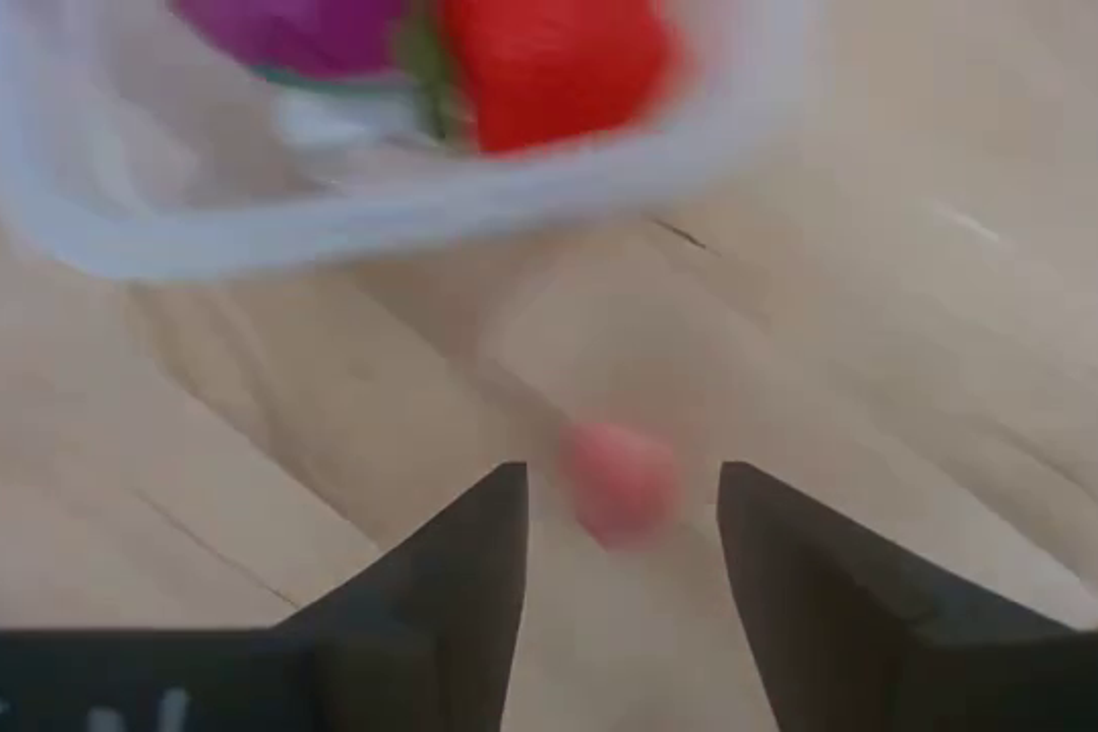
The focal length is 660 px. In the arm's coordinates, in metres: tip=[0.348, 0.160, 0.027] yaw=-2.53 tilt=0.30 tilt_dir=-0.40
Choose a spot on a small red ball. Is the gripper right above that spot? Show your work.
Small red ball: pixel (619, 464)
Spot straight below the gripper: (644, 433)
Gap right in the picture: about -0.005 m
Gap up in the picture: about -0.007 m
Picture right, in the arm's axes = (cos(yaw), sin(yaw)) = (cos(-2.53), sin(-2.53)) = (-0.819, -0.574)
Picture up, in the arm's axes = (-sin(yaw), cos(yaw)) = (0.574, -0.819)
Move = gap right * picture right + gap up * picture up = -0.005 * (-0.819, -0.574) + (-0.007) * (0.574, -0.819) = (0.000, 0.009) m
Target = tip + move = (0.348, 0.160) + (0.000, 0.009) = (0.348, 0.169) m
Distance to move = sqrt(0.000^2 + 0.009^2) = 0.009 m
Lined up (within 0.02 m)? 0.009 < 0.02, so yes
